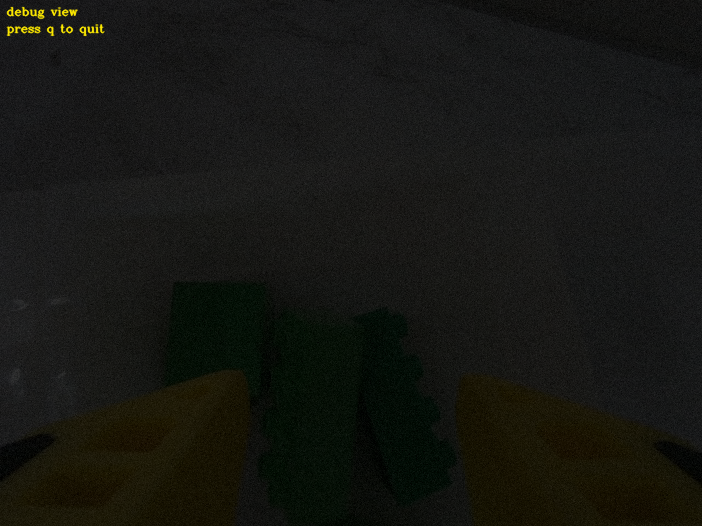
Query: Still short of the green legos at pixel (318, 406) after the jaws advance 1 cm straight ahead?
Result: Yes.
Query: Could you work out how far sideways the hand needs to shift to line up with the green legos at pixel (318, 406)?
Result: Left by 1.1 cm.
